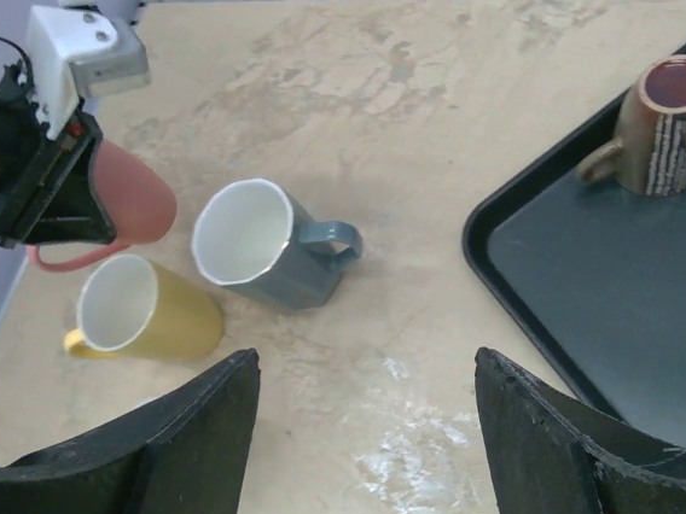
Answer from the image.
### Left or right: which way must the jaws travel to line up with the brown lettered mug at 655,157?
Right

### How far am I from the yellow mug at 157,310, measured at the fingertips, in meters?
0.296 meters

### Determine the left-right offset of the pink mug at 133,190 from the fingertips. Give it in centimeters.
Left 18.3 centimeters

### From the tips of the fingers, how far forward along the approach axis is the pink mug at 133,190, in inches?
10.3 inches

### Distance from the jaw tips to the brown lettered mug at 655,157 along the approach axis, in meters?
0.219 meters

